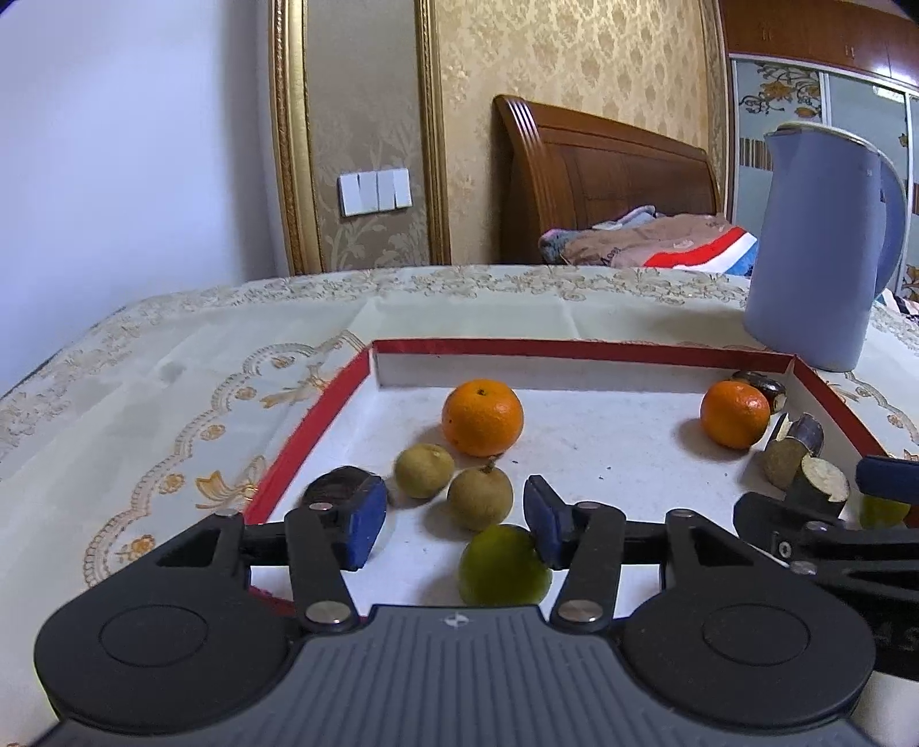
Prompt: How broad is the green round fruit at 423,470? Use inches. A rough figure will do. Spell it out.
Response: one inch

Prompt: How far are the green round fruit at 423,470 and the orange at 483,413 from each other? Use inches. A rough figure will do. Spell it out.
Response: two inches

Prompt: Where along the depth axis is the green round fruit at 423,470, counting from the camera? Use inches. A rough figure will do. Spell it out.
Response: seven inches

